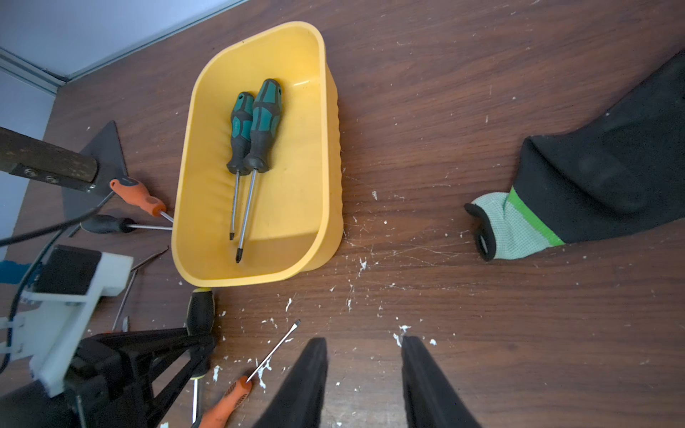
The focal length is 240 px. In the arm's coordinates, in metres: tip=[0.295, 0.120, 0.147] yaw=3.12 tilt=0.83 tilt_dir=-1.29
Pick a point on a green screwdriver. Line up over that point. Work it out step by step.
Green screwdriver: pixel (267, 101)
Where the gripper would land: (407, 325)
Gap right in the picture ≈ -0.144 m
Gap up in the picture ≈ 0.228 m
Picture right, in the arm's axes = (cos(yaw), sin(yaw)) = (cos(3.12), sin(3.12)) = (-1.000, 0.022)
Picture up, in the arm's axes = (-sin(yaw), cos(yaw)) = (-0.022, -1.000)
Move = gap right × picture right + gap up × picture up = -0.144 × (-1.000, 0.022) + 0.228 × (-0.022, -1.000) = (0.139, -0.231) m
Target = tip + move = (0.295, 0.120) + (0.139, -0.231) = (0.434, -0.111) m
Distance to move = √(0.139² + (-0.231)²) = 0.270 m
Lined up before moving (within 0.02 m)? 0.270 ≥ 0.02, so no
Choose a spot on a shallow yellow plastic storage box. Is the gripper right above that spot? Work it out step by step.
Shallow yellow plastic storage box: pixel (293, 238)
Where the gripper would land: (407, 325)
Gap right in the picture ≈ -0.119 m
Gap up in the picture ≈ 0.079 m
Picture right, in the arm's axes = (cos(yaw), sin(yaw)) = (cos(3.12), sin(3.12)) = (-1.000, 0.022)
Picture up, in the arm's axes = (-sin(yaw), cos(yaw)) = (-0.022, -1.000)
Move = gap right × picture right + gap up × picture up = -0.119 × (-1.000, 0.022) + 0.079 × (-0.022, -1.000) = (0.117, -0.082) m
Target = tip + move = (0.295, 0.120) + (0.117, -0.082) = (0.412, 0.038) m
Distance to move = √(0.117² + (-0.082)²) = 0.143 m
Lined up (within 0.02 m)? 0.143 ≥ 0.02, so no
